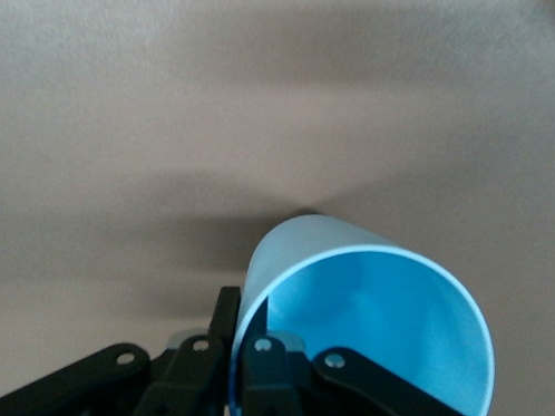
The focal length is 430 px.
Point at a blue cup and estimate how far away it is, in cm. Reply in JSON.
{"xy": [337, 283], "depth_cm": 20.1}
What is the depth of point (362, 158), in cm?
19.5
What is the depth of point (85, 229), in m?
0.20
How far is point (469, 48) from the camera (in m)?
0.18
